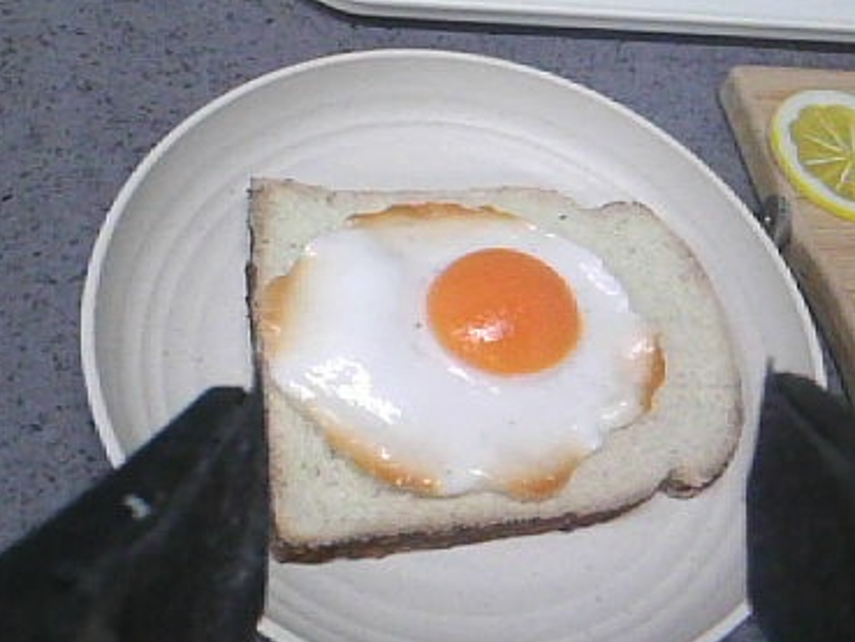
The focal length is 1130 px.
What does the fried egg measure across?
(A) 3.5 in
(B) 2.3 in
A
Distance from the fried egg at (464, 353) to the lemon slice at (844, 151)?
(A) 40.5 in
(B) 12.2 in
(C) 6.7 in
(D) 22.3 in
C
